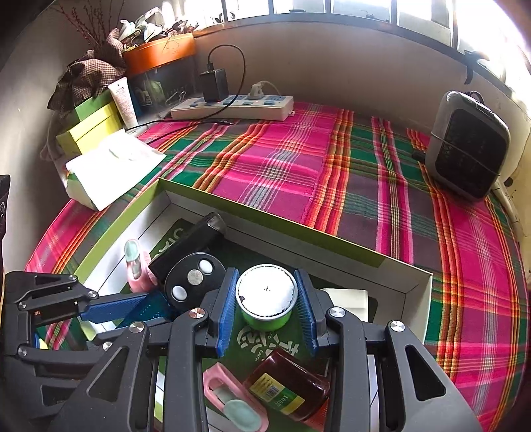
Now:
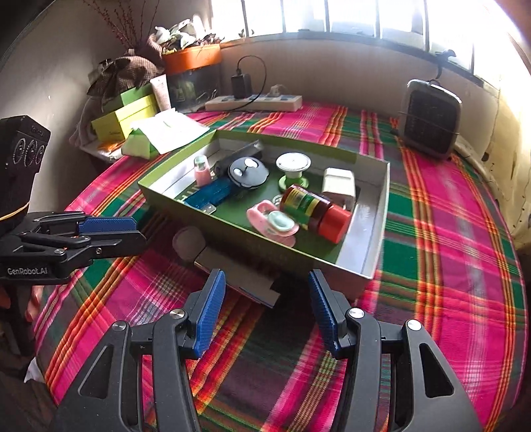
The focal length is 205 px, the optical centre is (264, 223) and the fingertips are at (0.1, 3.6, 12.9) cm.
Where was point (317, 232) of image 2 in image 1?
[300, 426]
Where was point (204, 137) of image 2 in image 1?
[146, 191]
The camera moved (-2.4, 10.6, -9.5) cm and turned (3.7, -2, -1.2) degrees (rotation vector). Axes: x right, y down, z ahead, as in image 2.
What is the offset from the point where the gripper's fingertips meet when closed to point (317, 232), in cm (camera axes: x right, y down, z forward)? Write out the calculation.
Match in image 1: (300, 426)
Lens distortion: too large to triangulate
Estimated depth ≈ 15.9 cm
Right of the camera ≈ 4.3 cm
Down from the camera ≈ 0.7 cm
From the fingertips = (right, down, depth) − fingertips = (4.3, 0.7, 15.9) − (0.1, 3.6, 12.9) = (4.2, -2.9, 3.0) cm
If I closed now, would that point be between the fingertips? no
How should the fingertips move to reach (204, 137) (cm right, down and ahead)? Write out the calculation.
Match in image 1: (146, 191)
Lens distortion: too large to triangulate
Estimated depth ≈ 26.7 cm
Right of the camera ≈ -8.5 cm
Down from the camera ≈ -12.4 cm
From the fingertips = (right, down, depth) − fingertips = (-8.5, -12.4, 26.7) − (0.1, 3.6, 12.9) = (-8.6, -16.0, 13.8) cm
If I closed now, would that point be between the fingertips? no
